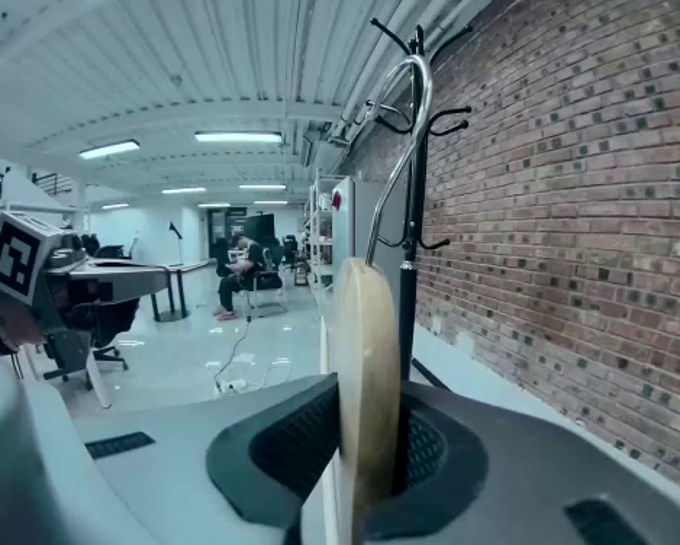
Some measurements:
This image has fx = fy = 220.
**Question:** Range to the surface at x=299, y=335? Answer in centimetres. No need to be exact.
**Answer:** Estimated at 242 centimetres.

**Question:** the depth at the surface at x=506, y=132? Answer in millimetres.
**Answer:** Approximately 814 millimetres.

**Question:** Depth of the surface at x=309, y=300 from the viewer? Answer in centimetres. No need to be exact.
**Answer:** Its depth is about 378 centimetres.

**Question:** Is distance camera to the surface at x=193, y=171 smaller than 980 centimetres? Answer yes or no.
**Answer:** Yes.

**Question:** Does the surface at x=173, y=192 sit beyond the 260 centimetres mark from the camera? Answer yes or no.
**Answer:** Yes.

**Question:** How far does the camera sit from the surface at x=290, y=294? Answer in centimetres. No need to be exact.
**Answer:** About 419 centimetres.

